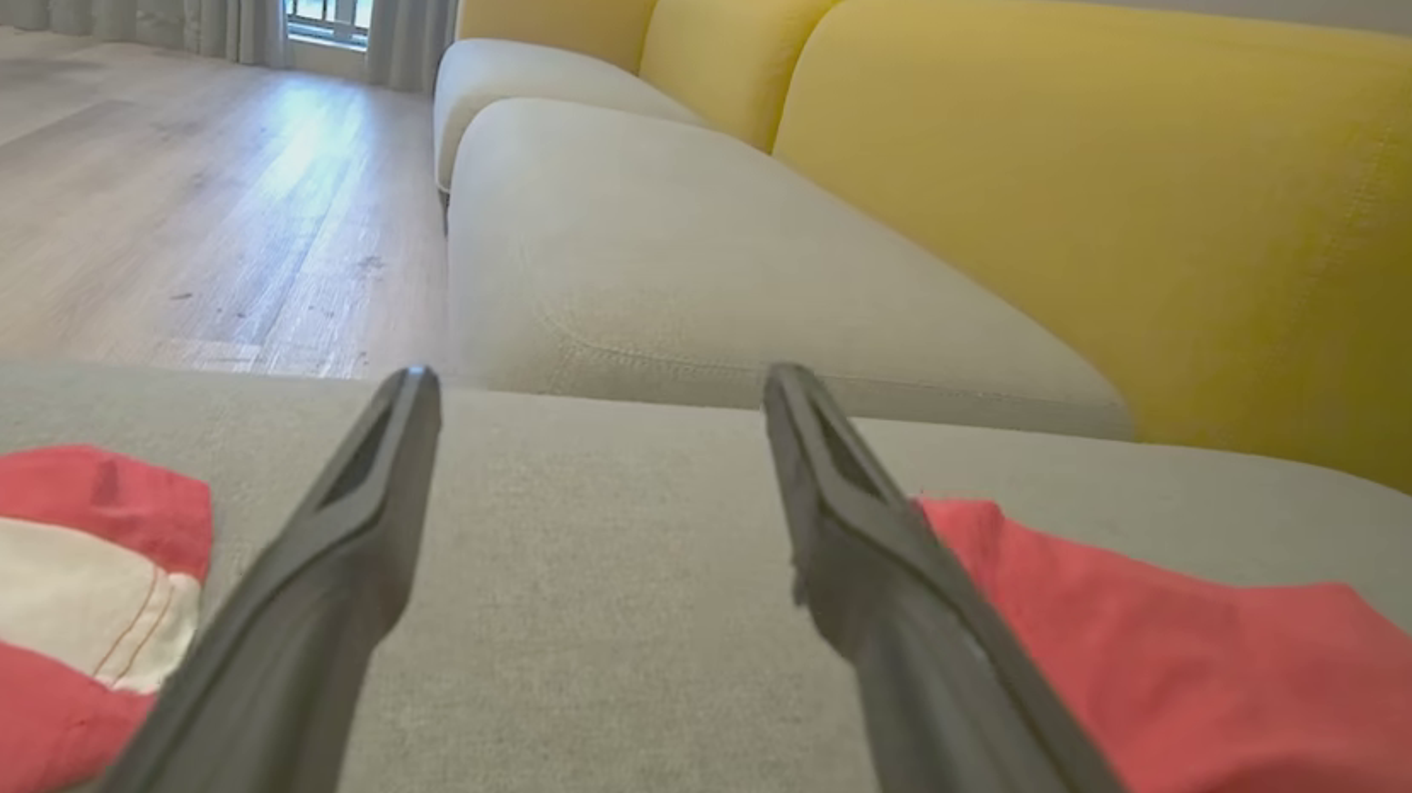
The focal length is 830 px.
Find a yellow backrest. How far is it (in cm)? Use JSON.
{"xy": [1257, 198], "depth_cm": 68.9}
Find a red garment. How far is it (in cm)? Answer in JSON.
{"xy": [1319, 763], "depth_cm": 20.3}
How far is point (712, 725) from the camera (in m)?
0.236
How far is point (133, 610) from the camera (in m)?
0.223
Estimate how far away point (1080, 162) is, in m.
0.888
